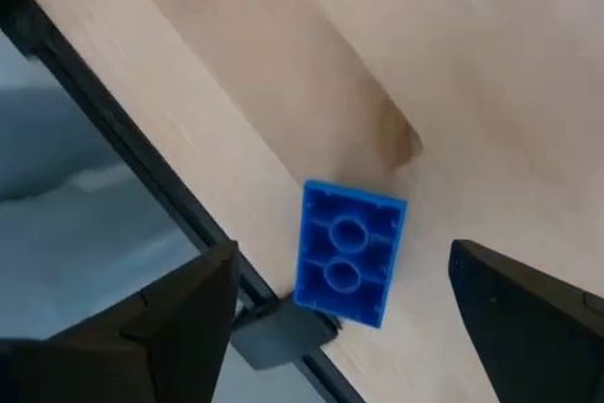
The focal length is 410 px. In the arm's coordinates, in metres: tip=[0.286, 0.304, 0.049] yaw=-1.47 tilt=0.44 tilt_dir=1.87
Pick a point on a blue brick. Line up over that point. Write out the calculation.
Blue brick: at (351, 226)
Spot straight below the gripper: (364, 224)
Offset right in the image ≈ -0.005 m
Offset up in the image ≈ -0.003 m
Image right, in the arm's axes = (cos(yaw), sin(yaw)) = (cos(-1.47), sin(-1.47)) = (0.101, -0.995)
Image up, in the arm's axes = (-sin(yaw), cos(yaw)) = (0.995, 0.101)
Move = offset right · image right + offset up · image up = -0.005 · (0.101, -0.995) + (-0.003) · (0.995, 0.101) = (-0.003, 0.005) m
Goal = tip + move = (0.286, 0.304) + (-0.003, 0.005) = (0.283, 0.309) m
Distance to move = √((-0.003)² + 0.005²) = 0.006 m
Already lined up (within 0.02 m)? 0.006 < 0.02, so yes
